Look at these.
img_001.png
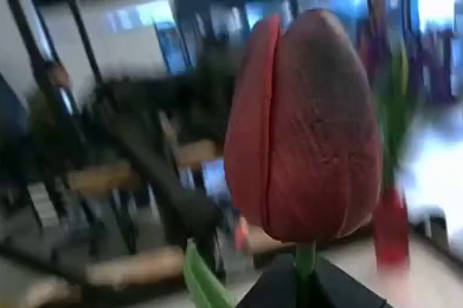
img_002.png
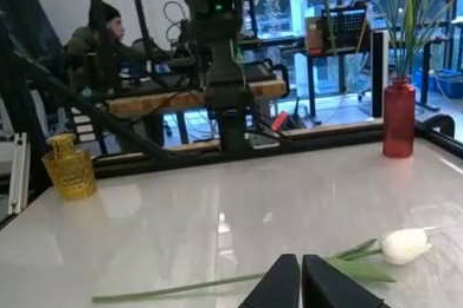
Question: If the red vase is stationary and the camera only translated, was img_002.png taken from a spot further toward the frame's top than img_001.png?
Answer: No

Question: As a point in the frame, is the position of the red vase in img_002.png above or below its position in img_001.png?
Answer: Above

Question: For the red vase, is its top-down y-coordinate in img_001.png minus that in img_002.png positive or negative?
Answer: Positive

